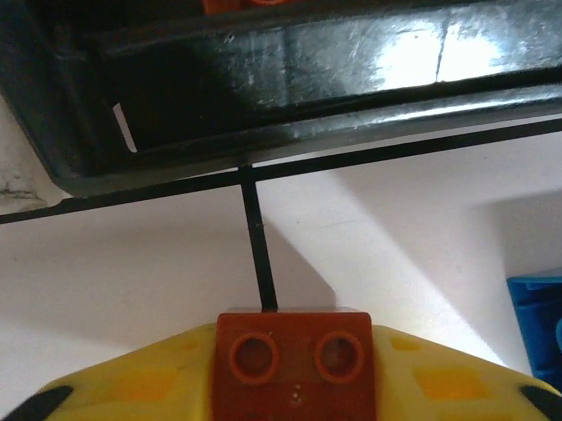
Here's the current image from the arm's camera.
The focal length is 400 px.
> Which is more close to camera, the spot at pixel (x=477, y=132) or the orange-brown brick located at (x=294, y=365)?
The orange-brown brick located at (x=294, y=365) is in front.
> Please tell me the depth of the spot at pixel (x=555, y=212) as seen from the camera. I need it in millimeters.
Looks like 109 mm.
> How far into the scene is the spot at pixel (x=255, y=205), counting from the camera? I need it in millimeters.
Somewhere near 105 mm.
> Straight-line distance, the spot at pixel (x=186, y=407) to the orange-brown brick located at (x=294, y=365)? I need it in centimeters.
It comes to 2.2 cm.
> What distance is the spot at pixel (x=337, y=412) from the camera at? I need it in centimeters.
Approximately 7.4 cm.
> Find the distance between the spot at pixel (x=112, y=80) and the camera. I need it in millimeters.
Around 63 mm.
